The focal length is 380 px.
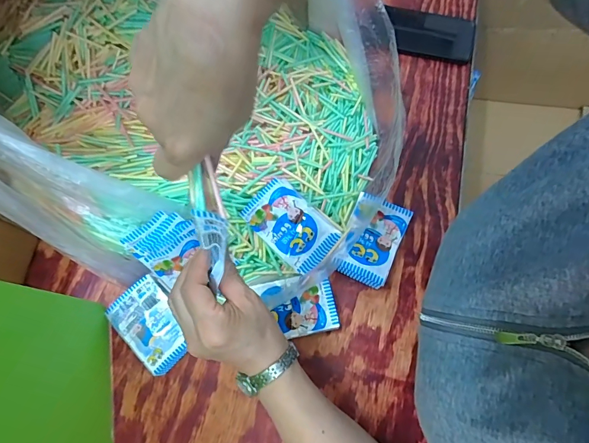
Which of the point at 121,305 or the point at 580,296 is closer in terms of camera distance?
the point at 580,296

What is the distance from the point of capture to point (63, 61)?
18.80 inches

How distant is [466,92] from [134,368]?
23.76 inches

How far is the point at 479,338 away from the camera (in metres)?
0.24

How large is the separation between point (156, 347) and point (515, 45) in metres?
0.95

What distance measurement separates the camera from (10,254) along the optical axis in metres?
0.47

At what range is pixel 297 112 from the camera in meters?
0.52

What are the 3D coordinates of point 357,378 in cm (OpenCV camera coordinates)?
(7.6, 19.0, 45.5)

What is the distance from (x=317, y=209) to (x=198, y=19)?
33.0cm

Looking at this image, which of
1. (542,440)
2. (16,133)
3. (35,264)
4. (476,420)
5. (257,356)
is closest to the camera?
(542,440)

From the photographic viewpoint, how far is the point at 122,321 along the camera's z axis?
46.1 centimetres

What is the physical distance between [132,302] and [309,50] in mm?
427

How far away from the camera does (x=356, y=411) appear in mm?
444

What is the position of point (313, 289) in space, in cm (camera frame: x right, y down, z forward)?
(2.4, 8.5, 46.7)

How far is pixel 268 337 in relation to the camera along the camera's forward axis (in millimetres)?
316

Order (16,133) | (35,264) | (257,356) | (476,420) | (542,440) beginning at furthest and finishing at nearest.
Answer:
(35,264), (16,133), (257,356), (476,420), (542,440)

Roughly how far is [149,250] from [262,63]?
0.970 ft

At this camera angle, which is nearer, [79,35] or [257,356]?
[257,356]

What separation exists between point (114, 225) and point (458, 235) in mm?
374

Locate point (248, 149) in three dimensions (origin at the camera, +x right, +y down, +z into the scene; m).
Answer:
(-0.060, -0.093, 0.490)

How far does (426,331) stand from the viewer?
0.28 metres

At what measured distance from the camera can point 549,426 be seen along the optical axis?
0.641 ft

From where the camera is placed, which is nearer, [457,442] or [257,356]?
[457,442]
